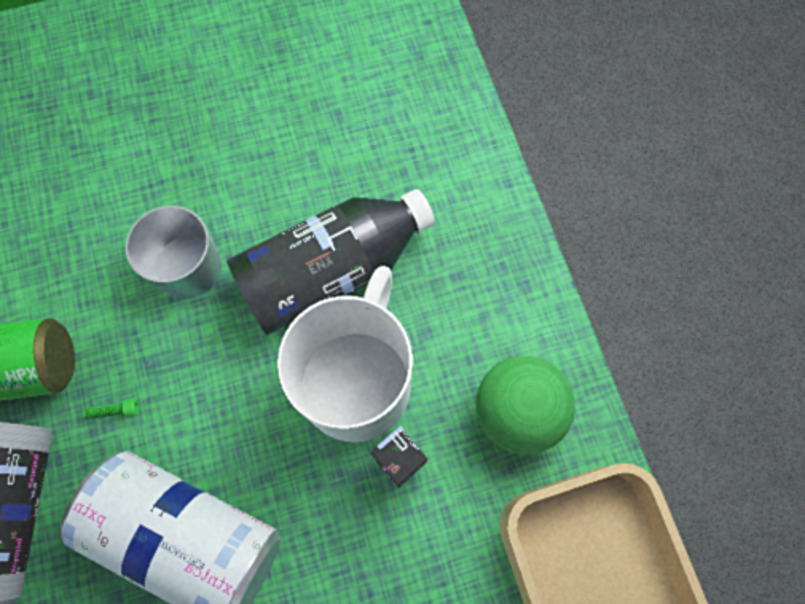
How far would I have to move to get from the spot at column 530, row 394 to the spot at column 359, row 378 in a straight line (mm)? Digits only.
131

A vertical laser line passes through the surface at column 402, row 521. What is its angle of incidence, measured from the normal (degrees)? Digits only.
0

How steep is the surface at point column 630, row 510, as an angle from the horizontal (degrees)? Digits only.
0

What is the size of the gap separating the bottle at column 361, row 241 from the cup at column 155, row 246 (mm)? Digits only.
12

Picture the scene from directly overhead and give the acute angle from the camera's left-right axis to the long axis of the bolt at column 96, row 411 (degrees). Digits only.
7

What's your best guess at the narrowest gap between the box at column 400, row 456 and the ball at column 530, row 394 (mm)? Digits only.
44

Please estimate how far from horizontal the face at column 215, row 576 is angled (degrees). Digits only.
2

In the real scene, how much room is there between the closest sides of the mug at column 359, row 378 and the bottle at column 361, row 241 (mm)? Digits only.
7

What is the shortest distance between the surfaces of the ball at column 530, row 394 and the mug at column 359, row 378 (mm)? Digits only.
46

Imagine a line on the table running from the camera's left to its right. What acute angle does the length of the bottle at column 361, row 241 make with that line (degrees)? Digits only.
29

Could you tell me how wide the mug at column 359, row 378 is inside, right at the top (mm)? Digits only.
78

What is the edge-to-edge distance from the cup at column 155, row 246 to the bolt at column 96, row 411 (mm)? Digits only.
80

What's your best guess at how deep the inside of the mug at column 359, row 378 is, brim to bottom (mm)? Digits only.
90

